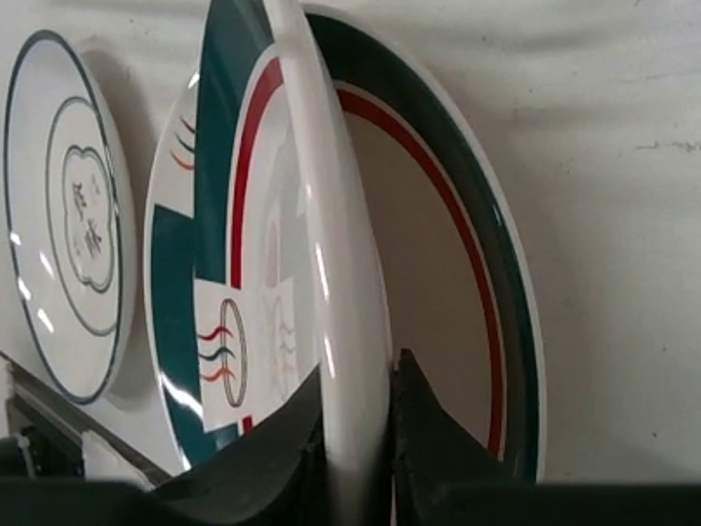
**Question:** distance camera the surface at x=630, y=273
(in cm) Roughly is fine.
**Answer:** Maybe 14 centimetres.

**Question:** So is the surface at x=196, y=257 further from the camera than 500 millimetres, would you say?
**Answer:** no

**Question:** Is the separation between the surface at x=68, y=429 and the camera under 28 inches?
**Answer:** yes

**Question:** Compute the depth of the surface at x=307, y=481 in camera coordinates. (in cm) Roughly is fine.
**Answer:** Maybe 8 centimetres.

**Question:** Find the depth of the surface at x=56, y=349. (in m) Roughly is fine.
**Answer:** Depth: 0.43 metres.

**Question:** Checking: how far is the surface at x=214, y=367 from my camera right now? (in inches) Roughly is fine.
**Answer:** About 10 inches.

